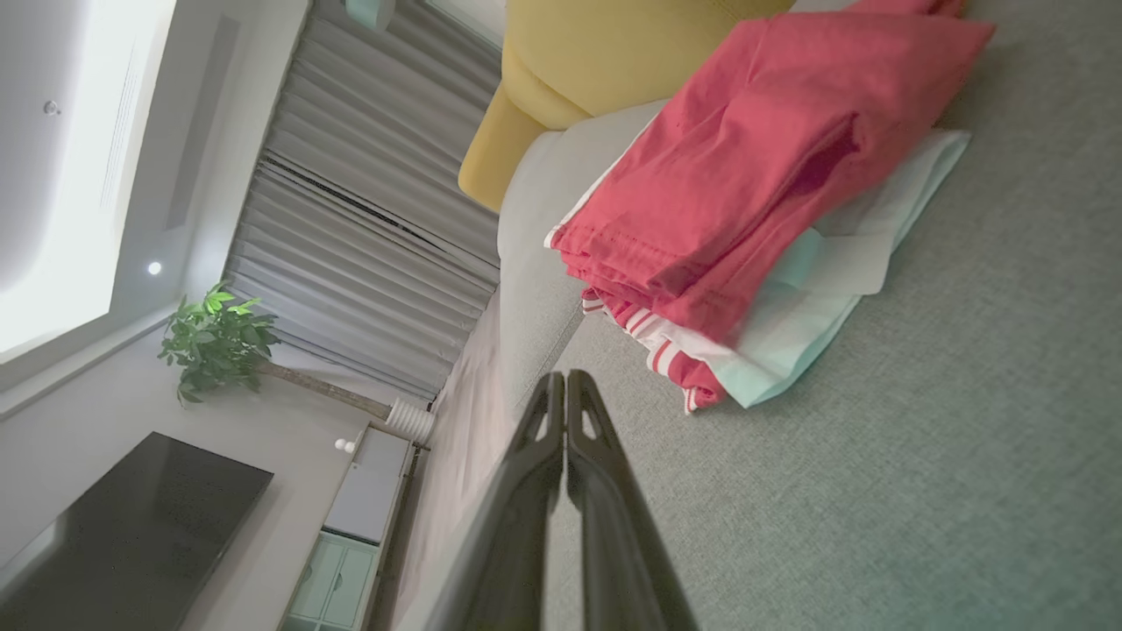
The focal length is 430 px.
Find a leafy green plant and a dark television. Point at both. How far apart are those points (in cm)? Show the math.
Leafy green plant: at (220, 336), depth ≈ 282.9 cm
Dark television: at (110, 572), depth ≈ 177.6 cm
Difference across the image ≈ 111.2 cm
Depth difference = 282.9 − 177.6 = 105.3 cm
Total distance = √(difference across the image² + depth difference²) = √(111.2² + 105.3²) = 153.1 cm
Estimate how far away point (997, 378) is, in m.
0.12
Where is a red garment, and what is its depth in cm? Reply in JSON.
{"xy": [820, 93], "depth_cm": 15.1}
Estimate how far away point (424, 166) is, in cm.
332.5
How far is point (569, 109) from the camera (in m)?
1.50
